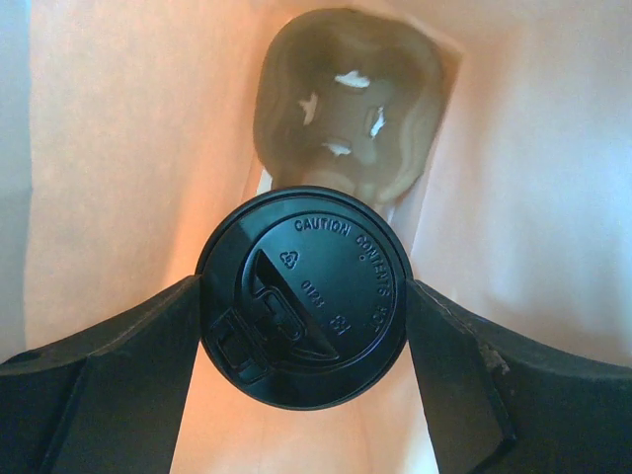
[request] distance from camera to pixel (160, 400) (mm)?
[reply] 104 mm.
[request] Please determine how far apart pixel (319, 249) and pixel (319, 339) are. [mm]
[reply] 33 mm.
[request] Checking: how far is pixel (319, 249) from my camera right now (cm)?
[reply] 14.4 cm.
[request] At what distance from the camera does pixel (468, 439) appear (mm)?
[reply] 89 mm.
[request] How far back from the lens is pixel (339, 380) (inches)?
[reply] 5.6 in.
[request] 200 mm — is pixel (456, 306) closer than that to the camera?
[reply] Yes.
